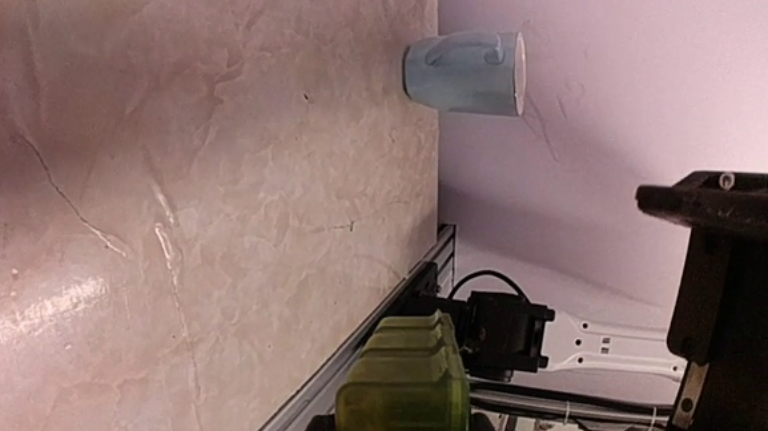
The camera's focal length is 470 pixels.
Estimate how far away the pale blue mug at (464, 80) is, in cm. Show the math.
Actual span ≈ 7.4 cm
Opposite edges: (464, 32), (464, 111)
Span in pixels = 111 - 32 = 79 px
Depth = focal length · actual span / span in pixels = 470 · 7.4 / 79 = 44.0 cm
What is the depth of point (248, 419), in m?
0.26
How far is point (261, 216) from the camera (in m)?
0.26
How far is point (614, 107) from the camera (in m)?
0.56
